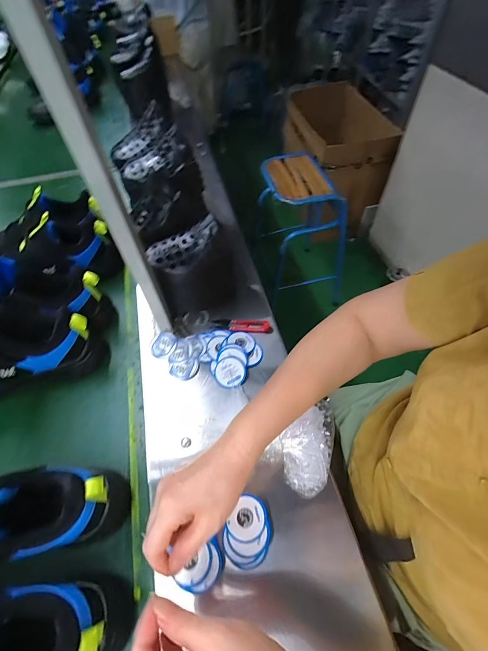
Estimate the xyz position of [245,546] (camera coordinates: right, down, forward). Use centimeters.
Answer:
(0.1, 25.2, 35.1)

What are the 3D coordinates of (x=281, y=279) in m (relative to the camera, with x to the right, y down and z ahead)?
(0.195, -0.244, 1.620)

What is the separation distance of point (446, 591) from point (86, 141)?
477 millimetres

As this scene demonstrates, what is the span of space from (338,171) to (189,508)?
160.0cm

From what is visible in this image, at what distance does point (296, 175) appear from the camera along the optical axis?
124.0 cm

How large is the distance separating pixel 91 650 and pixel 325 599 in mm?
275

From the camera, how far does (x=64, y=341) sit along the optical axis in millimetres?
482

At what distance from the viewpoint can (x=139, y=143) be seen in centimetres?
58.1

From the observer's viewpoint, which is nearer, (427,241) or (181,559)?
(181,559)

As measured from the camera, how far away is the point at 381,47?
170.8cm

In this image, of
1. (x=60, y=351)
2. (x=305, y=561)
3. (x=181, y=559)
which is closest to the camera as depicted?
(x=181, y=559)

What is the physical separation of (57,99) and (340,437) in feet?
1.890

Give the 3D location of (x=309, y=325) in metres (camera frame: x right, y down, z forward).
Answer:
(0.331, -0.001, 1.565)

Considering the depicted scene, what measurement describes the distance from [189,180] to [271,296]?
39.26 inches

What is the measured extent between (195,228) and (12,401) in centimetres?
42.1

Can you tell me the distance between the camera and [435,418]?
0.277m

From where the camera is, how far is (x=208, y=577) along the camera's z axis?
0.338m

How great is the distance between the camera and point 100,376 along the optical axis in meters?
0.536

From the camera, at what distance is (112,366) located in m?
0.545

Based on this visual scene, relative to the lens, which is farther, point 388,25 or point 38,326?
point 388,25

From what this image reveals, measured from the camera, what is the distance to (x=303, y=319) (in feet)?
5.163

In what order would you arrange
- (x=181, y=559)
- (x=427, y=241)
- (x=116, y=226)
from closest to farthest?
(x=181, y=559) < (x=116, y=226) < (x=427, y=241)

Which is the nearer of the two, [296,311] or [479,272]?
[479,272]
